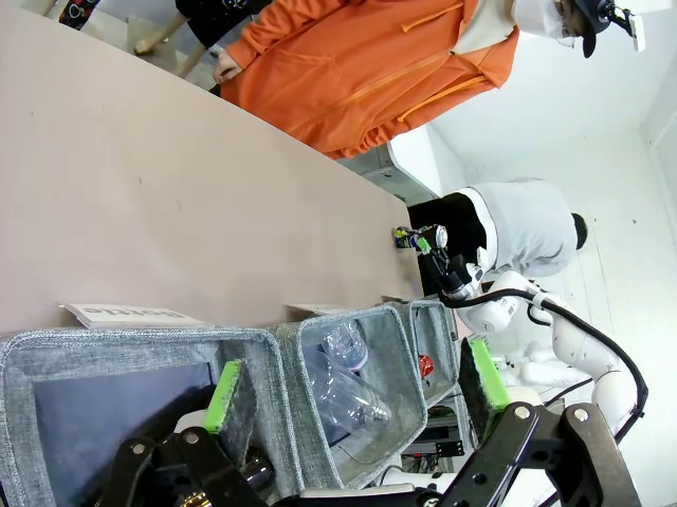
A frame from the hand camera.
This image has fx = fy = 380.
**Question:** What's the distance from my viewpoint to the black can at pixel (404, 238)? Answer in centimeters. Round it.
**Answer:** 98 cm.

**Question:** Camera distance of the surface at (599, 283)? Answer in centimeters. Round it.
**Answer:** 294 cm.

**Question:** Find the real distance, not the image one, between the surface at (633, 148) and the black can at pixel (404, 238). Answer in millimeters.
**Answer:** 3592 mm.

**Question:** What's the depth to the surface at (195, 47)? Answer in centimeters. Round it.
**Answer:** 164 cm.

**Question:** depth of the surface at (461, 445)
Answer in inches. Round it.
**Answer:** 66 in.

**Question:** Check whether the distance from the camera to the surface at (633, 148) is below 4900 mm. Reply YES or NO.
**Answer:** YES.

